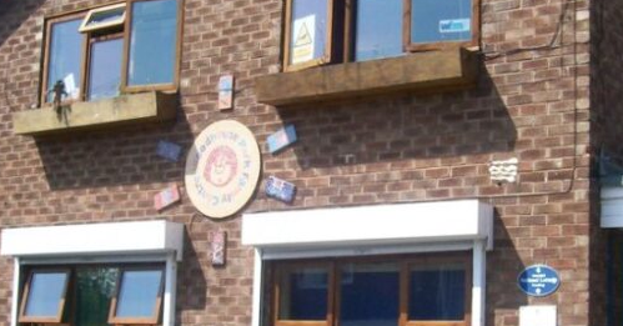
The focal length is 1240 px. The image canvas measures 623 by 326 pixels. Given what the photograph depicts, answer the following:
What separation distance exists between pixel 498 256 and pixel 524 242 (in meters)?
0.25

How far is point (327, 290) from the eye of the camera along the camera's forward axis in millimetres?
10739

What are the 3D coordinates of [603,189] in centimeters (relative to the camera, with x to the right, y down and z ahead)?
(226, 20, 960)

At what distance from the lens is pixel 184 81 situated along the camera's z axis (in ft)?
39.5

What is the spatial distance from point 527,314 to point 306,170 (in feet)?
8.21

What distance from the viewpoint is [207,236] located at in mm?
11538

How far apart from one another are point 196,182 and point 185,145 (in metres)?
0.41

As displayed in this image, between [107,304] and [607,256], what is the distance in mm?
5117

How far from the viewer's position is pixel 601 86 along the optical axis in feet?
32.3

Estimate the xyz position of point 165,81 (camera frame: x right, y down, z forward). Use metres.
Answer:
(-1.44, -0.80, 12.25)

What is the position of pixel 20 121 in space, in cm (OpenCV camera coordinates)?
(-304, -43, 1302)

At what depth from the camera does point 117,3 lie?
41.9ft

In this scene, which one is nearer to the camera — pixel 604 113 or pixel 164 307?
pixel 604 113

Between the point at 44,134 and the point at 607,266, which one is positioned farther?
the point at 44,134

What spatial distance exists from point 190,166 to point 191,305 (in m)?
1.32

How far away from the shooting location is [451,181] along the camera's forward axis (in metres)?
10.1

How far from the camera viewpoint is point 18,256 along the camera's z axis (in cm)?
1291

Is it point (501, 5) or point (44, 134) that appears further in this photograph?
point (44, 134)

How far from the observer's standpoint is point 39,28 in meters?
13.4

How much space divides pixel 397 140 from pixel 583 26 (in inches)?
71.5

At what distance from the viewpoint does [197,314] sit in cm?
1148
